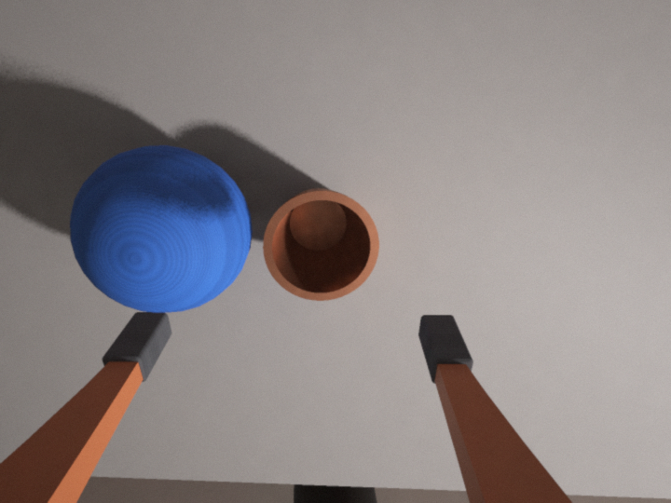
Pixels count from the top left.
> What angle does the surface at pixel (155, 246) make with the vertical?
80 degrees
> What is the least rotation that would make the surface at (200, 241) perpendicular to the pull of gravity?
37 degrees
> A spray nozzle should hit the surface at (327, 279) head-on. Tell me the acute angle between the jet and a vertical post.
81 degrees
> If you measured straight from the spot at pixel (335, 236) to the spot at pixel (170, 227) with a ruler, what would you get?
9 centimeters
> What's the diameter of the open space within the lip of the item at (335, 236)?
4 centimeters
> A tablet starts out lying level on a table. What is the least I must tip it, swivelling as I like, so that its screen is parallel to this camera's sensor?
20 degrees
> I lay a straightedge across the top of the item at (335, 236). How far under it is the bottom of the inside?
4 centimeters
